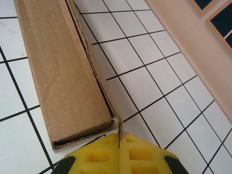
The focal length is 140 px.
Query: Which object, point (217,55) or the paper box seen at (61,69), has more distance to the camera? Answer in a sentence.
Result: Ranking point (217,55) and the paper box seen at (61,69) by depth, the farther comes out as point (217,55).
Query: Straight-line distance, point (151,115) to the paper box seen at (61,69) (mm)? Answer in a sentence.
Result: Taking depth into account, point (151,115) and the paper box seen at (61,69) are 233mm apart.
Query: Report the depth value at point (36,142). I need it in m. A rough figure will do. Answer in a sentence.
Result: Measured from the camera, point (36,142) is 0.23m away.
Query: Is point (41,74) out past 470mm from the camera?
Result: no
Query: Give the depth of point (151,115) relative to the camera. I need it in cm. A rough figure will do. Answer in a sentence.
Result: The distance between the lens and point (151,115) is 34cm.
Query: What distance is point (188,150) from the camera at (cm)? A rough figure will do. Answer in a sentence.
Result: From the lens, point (188,150) is about 35cm away.
